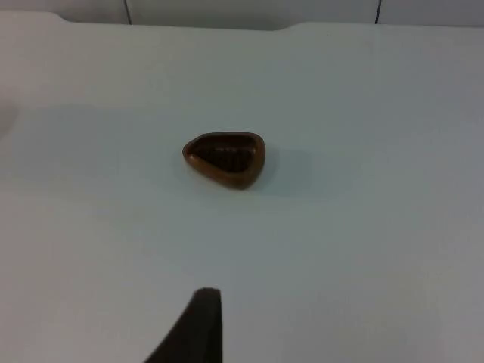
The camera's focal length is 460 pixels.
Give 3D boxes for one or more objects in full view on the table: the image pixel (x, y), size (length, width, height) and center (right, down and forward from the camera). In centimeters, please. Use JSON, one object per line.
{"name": "brown wooden bowl", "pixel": [231, 159], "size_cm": [9.0, 7.0, 2.5], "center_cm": [-2.0, -2.3, 52.3]}

